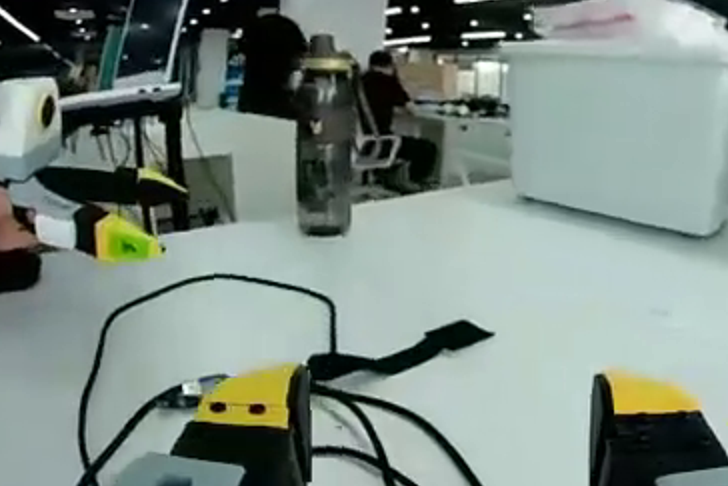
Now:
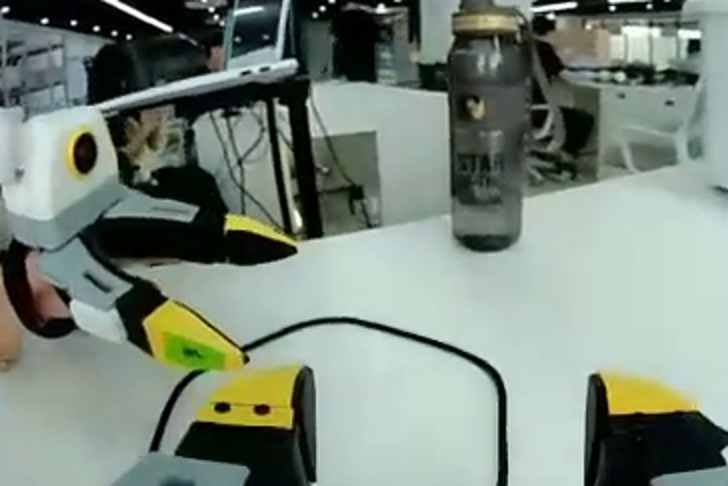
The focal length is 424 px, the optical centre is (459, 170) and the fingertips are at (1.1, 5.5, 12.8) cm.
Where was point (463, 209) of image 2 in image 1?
[305, 208]
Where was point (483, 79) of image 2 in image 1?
[321, 105]
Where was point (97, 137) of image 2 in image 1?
[54, 100]
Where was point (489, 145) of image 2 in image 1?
[324, 154]
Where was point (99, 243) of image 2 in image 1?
[49, 182]
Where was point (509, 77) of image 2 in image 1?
[339, 103]
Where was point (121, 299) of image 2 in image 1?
[76, 213]
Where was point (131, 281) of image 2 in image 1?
[81, 202]
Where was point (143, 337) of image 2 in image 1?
[91, 241]
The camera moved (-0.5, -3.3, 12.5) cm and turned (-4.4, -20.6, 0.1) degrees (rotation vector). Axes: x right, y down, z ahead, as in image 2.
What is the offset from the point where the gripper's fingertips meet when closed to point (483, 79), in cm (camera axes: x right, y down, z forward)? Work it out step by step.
In image 1: (321, 105)
Lens distortion: small
With the camera's turn undone = (321, 105) rotated by (4.4, 20.6, -0.1) degrees = (477, 75)
Parallax in x = 477 - 483 = -6 px, too small to triangulate
Depth by eye ≈ 35.8 cm
Right of the camera ≈ 2.0 cm
Down from the camera ≈ -7.9 cm
Offset = (right, down, depth) - fingertips = (2.0, -7.9, 35.8) - (1.1, 5.5, 12.8) = (0.9, -13.4, 23.0) cm
If I closed now, would that point be between the fingertips? no
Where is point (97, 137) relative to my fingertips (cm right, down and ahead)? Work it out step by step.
In image 1: (54, 100)
Lens distortion: too large to triangulate
Depth by eye ≈ 17.7 cm
Right of the camera ≈ -21.0 cm
Down from the camera ≈ -2.0 cm
Offset = (right, down, depth) - fingertips = (-21.0, -2.0, 17.7) - (1.1, 5.5, 12.8) = (-22.1, -7.5, 4.9) cm
If I closed now, would that point be between the fingertips? no
